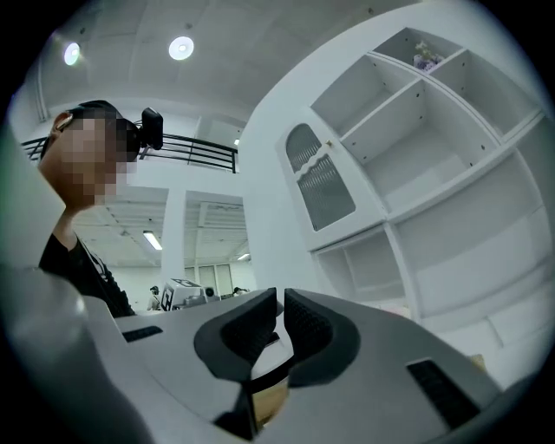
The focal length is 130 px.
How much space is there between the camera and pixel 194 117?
8.501 feet

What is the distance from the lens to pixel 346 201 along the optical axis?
396 millimetres

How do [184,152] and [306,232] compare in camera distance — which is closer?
[306,232]

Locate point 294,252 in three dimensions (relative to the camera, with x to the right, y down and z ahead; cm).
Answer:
(12.3, 23.4, 99.2)

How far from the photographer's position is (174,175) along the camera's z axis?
145.1 cm

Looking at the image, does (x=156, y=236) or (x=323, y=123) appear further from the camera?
(x=156, y=236)

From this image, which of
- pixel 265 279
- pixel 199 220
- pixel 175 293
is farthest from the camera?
pixel 199 220

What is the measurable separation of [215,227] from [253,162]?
2.033m

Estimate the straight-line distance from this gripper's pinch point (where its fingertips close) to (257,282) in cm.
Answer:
152.1

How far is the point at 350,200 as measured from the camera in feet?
1.256

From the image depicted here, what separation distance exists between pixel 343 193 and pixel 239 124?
4.073 meters

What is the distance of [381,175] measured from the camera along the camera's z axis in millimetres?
501

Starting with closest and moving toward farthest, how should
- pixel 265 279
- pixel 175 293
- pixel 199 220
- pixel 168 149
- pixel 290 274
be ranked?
pixel 175 293, pixel 290 274, pixel 265 279, pixel 168 149, pixel 199 220

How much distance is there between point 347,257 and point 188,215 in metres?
2.767

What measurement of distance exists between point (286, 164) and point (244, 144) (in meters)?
1.975

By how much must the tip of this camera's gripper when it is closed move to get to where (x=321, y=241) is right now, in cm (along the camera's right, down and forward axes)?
(16.7, 1.8, 36.6)

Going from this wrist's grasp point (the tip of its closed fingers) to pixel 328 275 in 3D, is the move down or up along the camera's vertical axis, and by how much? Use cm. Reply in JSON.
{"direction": "down", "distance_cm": 15.8}

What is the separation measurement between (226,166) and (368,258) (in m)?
2.561

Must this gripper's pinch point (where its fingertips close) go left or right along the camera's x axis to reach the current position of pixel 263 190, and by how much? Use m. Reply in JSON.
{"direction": "left", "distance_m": 0.165}

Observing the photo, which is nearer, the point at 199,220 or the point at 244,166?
the point at 244,166

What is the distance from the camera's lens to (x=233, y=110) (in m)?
3.007

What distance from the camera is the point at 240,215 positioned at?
2910 mm

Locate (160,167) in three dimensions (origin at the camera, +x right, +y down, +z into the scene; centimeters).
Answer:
(-162.0, -75.6, 136.3)

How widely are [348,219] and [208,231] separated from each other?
11.307 ft

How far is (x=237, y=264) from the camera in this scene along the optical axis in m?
6.873

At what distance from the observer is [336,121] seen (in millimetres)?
628

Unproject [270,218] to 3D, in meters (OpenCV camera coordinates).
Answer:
(-0.074, -0.036, 1.282)
